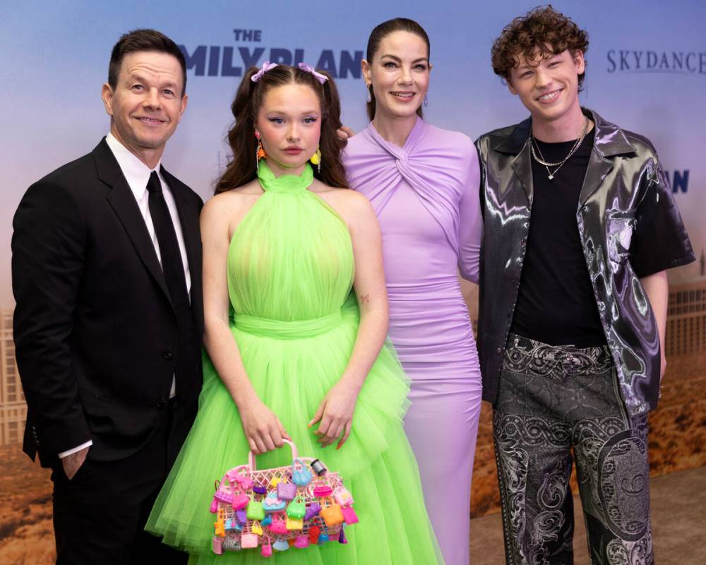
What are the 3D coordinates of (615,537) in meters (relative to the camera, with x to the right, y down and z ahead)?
(0.76, 0.74, 2.56)

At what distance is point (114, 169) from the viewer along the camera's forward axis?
212cm

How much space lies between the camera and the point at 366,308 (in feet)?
7.67

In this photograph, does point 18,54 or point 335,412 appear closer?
point 335,412

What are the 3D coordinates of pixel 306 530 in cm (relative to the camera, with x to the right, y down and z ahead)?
(-11, 57, 204)

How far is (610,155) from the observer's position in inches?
99.2

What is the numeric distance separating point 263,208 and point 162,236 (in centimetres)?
28

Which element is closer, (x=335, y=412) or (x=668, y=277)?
(x=335, y=412)

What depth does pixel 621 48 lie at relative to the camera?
173 inches

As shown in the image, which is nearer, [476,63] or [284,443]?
[284,443]

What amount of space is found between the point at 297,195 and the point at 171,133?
0.36 meters

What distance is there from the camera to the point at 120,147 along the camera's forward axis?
217 cm

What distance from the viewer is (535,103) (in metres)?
2.54

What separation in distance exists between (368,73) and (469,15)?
5.17ft

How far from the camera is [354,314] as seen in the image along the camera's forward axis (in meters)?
2.39

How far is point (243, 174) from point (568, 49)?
1.01 metres

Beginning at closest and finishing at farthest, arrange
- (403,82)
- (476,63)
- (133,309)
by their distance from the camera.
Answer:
(133,309) → (403,82) → (476,63)

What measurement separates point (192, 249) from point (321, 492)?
68 centimetres

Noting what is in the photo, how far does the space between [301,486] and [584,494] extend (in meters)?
1.01

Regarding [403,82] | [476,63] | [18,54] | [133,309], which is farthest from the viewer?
[476,63]

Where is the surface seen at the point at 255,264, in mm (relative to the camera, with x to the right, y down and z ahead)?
(-246, -46, 2232)

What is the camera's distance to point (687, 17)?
15.1 ft

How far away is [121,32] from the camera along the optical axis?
11.0 feet
